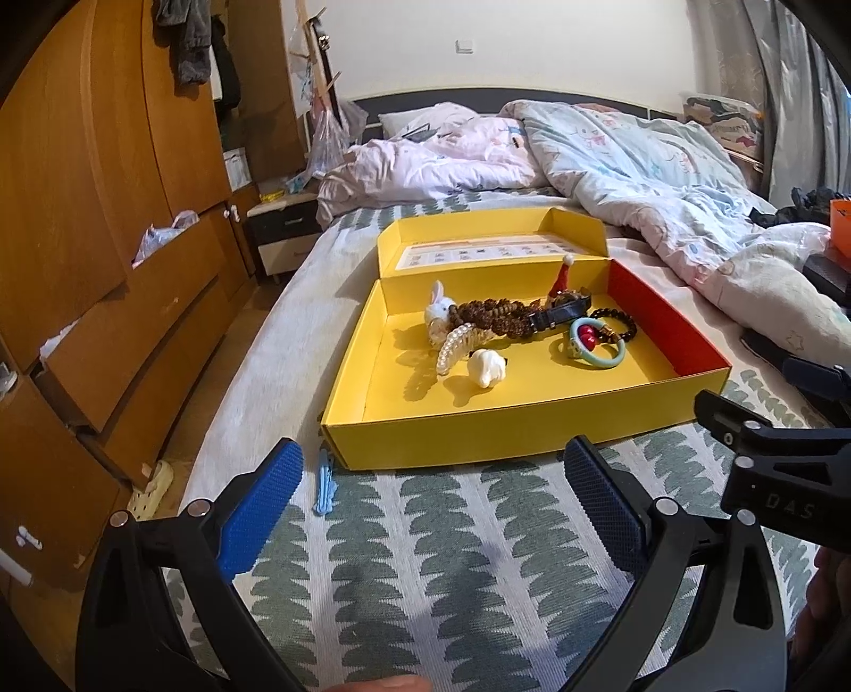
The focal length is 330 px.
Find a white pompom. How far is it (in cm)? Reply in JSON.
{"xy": [485, 366], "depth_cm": 27.8}
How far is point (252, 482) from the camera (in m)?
0.075
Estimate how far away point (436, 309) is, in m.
0.346
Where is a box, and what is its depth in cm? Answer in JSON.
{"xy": [663, 371], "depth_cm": 27.0}
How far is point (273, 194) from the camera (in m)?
1.489
